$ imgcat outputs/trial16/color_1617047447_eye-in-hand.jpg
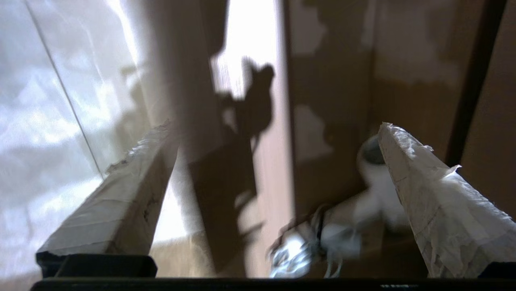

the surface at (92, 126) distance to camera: 10.6 inches
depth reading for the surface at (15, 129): 9.9 inches
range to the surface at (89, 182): 11.7 inches
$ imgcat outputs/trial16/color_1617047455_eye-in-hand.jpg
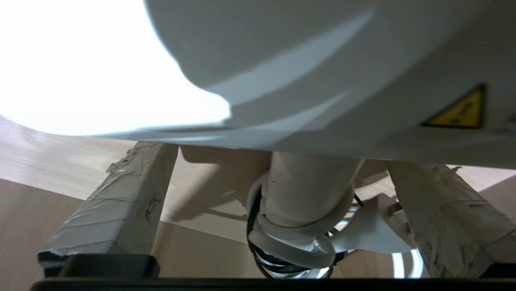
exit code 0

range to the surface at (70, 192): 7.4 inches
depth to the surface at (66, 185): 7.3 inches
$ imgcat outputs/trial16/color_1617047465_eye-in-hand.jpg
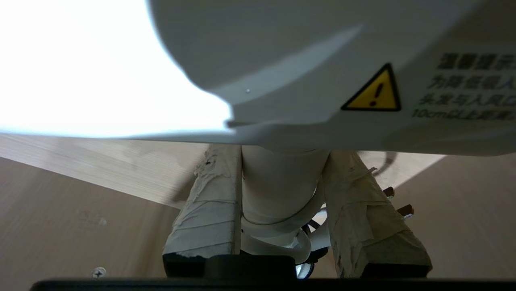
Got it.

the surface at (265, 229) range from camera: 5.4 inches
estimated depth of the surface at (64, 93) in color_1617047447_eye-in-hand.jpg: 9.8 inches
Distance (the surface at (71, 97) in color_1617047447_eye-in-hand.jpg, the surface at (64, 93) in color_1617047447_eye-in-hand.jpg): 0.3 inches
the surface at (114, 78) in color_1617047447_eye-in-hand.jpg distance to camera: 10.0 inches
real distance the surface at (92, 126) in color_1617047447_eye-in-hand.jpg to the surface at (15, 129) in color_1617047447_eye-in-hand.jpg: 2.6 inches
